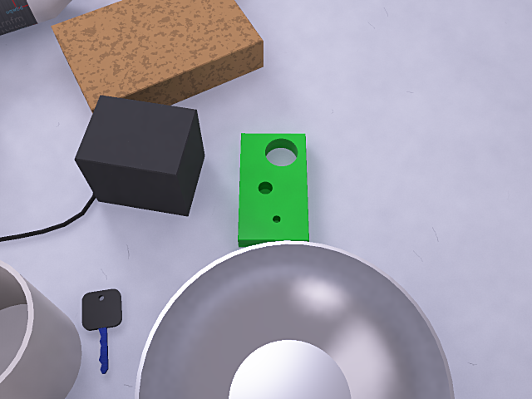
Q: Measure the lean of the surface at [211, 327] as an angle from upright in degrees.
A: Around 47 degrees.
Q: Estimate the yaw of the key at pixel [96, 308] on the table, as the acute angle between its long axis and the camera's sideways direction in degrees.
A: Around 81 degrees.
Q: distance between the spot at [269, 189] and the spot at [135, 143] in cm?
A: Around 11.4 centimeters.
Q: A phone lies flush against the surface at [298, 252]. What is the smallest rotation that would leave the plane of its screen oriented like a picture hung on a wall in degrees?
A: Around 11 degrees.
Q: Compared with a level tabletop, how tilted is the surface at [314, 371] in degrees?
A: Around 0 degrees.
